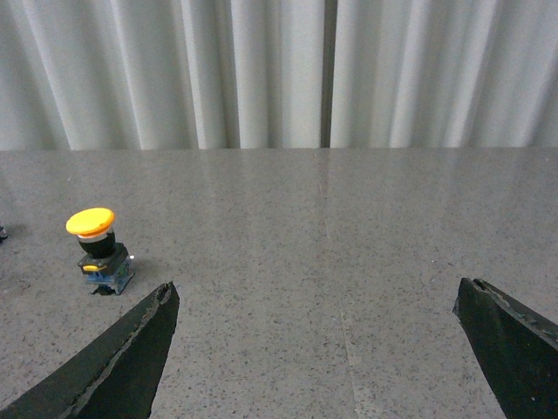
**How far in front of the tool tip does the yellow button at pixel [98, 250] sit along the tool axis, ignoring sideways offset?**
0.178 m

**Right or left: which way to slide the gripper toward the yellow button at pixel [98, 250]?**
left

